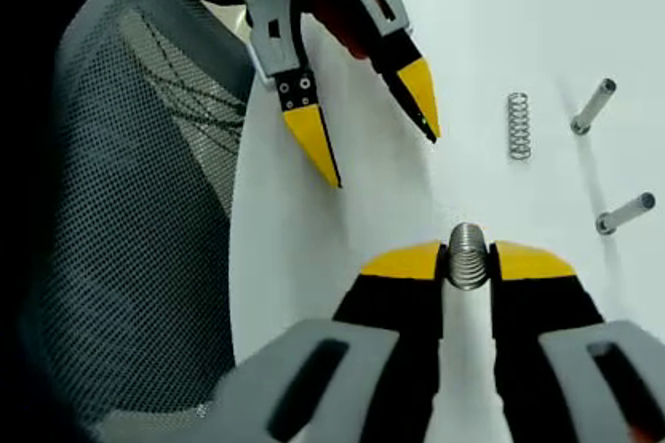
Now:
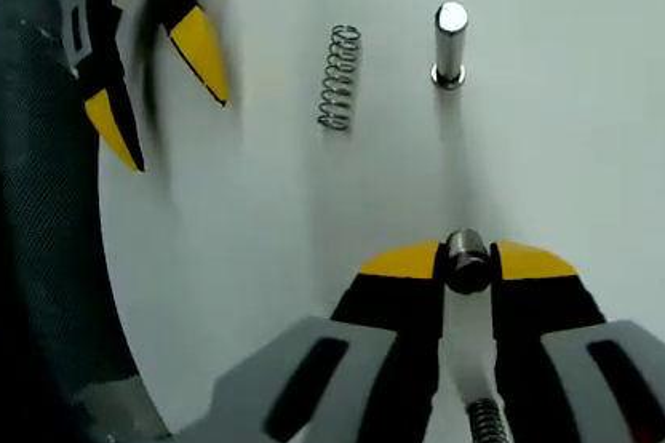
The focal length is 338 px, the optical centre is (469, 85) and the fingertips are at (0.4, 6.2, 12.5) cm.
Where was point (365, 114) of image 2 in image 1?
[537, 150]
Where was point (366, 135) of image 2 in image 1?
[538, 165]
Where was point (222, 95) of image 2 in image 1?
[436, 132]
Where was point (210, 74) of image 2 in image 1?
[424, 114]
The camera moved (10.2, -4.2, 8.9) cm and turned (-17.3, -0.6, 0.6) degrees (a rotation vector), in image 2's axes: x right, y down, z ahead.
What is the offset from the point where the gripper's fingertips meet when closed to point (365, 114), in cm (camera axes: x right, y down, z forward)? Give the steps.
Match in image 1: (537, 150)
Lens distortion: small
Corrected for the turn = (537, 150) rotated by (17.3, 0.6, -0.6) degrees = (540, 46)
Parallax in x = 540 - 365 = 175 px
Pixels from centre = 540 - 469 = 71 px
Depth = (focal length * move right - pixels from centre * move ahead) / parallax = (338 * 10.2 - 71 * 8.9) / 175 = (3447.6 - 631.9) / 175 = 2815.7 / 175 = 16.1 cm
Right of the camera = (x - centre x) * depth / focal length = (365 - 469) * 16.1 / 338 = -5.0 cm
Down from the camera = (y - centre y) * depth / focal length = (114 - 85) * 16.1 / 338 = 1.4 cm
From the fingertips = (right, down, depth) - fingertips = (-5.0, 1.4, 16.1) - (0.4, 6.2, 12.5) = (-5.4, -4.8, 3.6) cm
Would the fingertips close on that exact spot? no
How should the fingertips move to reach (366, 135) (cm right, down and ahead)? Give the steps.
Match in image 1: (538, 165)
Lens distortion: small
Corrected for the turn = (538, 165) rotated by (17.3, 0.6, -0.6) degrees = (540, 61)
Parallax in x = 540 - 366 = 174 px
Pixels from centre = 540 - 469 = 71 px
Depth = (focal length * move right - pixels from centre * move ahead) / parallax = (338 * 10.2 - 71 * 8.9) / 174 = (3447.6 - 631.9) / 174 = 2815.7 / 174 = 16.2 cm
Right of the camera ≈ -5.1 cm
Down from the camera ≈ 2.5 cm
From the fingertips = (right, down, depth) - fingertips = (-5.1, 2.5, 16.2) - (0.4, 6.2, 12.5) = (-5.5, -3.7, 3.7) cm
Would the fingertips close on that exact spot? no
